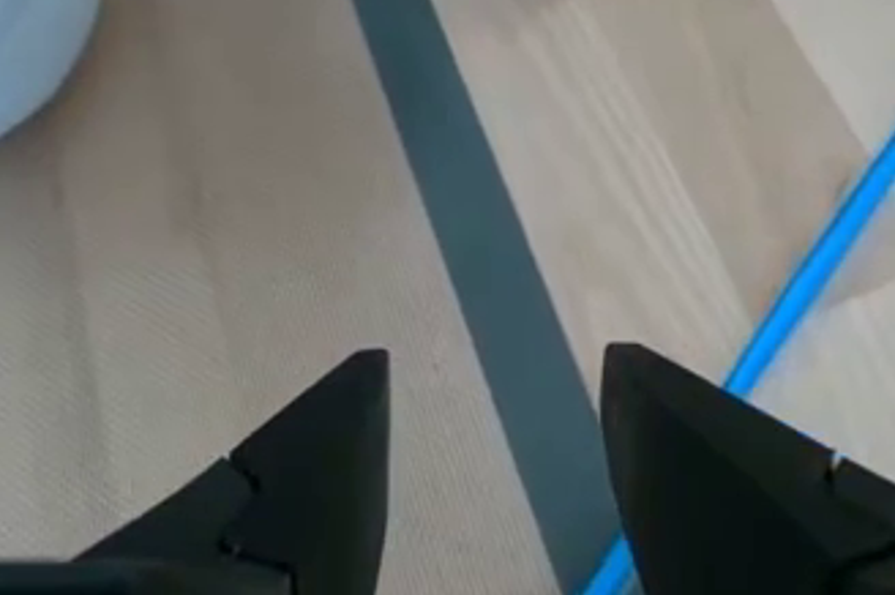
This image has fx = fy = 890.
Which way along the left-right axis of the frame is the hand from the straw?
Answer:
left
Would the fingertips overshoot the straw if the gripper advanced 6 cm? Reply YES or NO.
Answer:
NO
